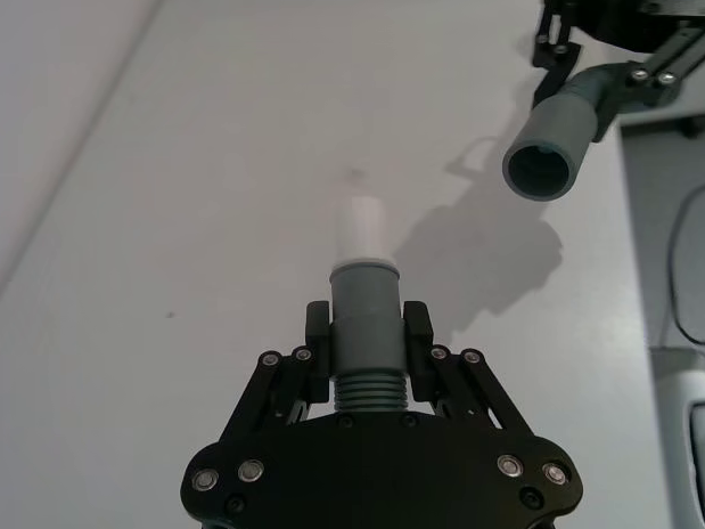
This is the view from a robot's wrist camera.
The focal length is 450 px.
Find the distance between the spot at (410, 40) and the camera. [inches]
Around 17.2 inches.
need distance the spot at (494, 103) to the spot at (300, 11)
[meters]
Around 0.258 meters.
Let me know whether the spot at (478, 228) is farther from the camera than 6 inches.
Yep.
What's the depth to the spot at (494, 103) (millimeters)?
Around 383 millimeters.
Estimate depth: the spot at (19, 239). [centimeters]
Around 40.0 centimeters.
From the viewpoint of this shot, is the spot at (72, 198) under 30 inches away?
Yep.
